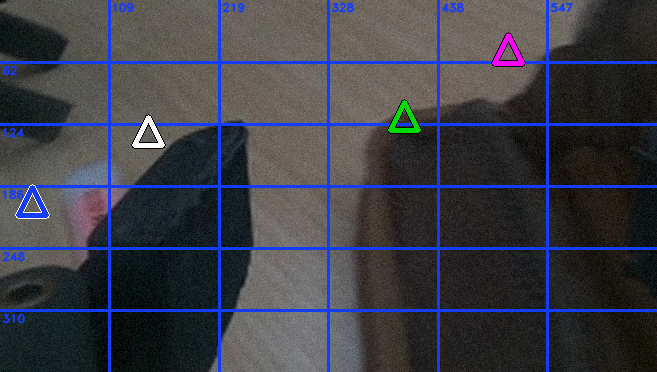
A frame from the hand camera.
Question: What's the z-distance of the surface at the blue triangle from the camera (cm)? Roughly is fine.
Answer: ~31 cm

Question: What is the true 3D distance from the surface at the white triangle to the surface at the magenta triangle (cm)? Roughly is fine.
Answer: ~21 cm

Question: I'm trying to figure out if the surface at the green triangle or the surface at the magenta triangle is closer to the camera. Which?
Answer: the surface at the green triangle

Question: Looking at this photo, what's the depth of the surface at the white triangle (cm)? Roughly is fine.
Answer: ~34 cm

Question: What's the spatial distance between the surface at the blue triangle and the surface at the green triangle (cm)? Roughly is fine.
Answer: ~19 cm

